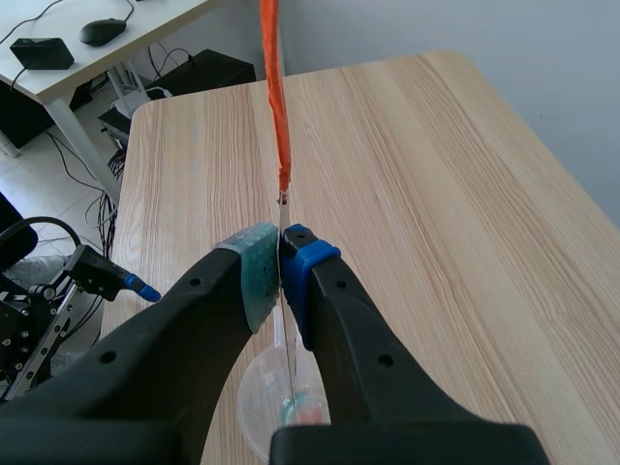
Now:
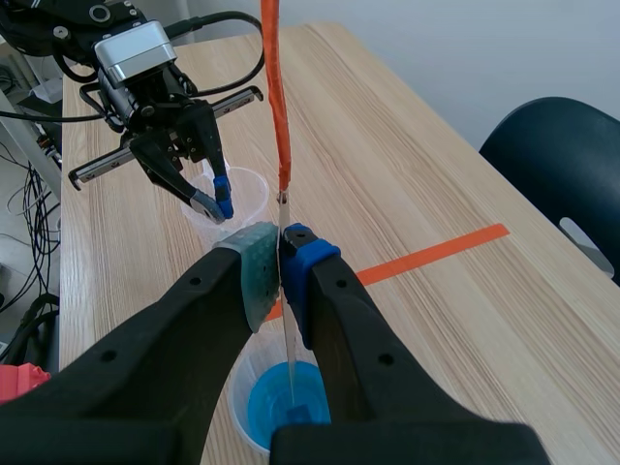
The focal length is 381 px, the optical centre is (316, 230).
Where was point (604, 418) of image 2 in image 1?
out of view
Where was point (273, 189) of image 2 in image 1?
hidden
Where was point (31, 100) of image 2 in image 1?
[112, 114]
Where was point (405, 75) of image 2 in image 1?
[533, 111]
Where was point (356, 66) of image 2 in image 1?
[484, 123]
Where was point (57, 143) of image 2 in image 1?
hidden
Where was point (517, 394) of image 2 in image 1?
out of view
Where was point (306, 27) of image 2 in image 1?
[418, 58]
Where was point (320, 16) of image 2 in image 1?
[431, 34]
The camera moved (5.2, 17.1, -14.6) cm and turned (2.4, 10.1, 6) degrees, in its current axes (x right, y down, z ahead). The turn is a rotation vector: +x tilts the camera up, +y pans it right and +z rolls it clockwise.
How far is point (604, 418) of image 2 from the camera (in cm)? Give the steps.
In image 1: out of view, so can't triangulate
Depth by eye ≈ 34.7 cm
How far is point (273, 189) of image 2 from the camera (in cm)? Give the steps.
In image 1: hidden, so can't triangulate
Depth by eye ≈ 54.2 cm
